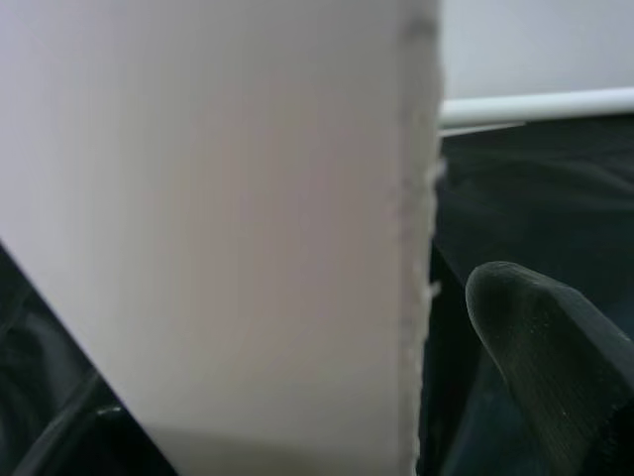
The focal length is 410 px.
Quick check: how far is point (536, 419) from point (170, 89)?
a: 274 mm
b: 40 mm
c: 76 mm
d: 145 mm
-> c
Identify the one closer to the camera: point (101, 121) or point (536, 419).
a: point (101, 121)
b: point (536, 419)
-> a
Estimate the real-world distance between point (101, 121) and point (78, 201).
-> 11 mm.
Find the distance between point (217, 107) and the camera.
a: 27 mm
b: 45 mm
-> b
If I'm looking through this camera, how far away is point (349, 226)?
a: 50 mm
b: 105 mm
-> a
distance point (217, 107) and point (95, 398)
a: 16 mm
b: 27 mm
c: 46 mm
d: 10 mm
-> c
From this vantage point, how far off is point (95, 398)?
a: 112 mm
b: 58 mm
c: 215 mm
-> b
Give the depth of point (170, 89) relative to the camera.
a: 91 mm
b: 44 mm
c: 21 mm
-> b
